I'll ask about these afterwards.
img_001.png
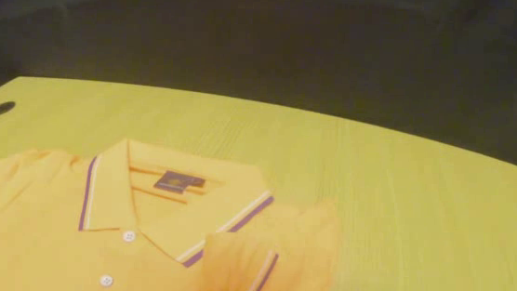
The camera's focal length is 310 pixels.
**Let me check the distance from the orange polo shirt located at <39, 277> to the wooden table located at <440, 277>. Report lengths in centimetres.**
30.8

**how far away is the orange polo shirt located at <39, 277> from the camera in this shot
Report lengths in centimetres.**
14.8

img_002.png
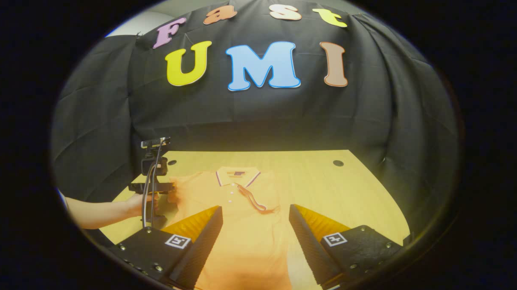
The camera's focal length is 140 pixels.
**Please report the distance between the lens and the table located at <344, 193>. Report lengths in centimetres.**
38.3

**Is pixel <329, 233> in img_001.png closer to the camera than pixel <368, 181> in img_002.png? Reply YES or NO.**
YES.

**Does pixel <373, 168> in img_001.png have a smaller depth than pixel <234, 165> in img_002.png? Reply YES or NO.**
YES.

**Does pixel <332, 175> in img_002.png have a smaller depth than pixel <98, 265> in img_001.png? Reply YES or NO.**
NO.

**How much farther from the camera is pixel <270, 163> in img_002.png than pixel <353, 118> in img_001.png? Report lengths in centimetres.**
16.2

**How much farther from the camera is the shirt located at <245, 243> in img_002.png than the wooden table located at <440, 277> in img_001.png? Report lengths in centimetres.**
5.6

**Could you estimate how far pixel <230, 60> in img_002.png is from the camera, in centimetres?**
57.6

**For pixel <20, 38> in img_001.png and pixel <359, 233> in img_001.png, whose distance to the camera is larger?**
pixel <20, 38> in img_001.png

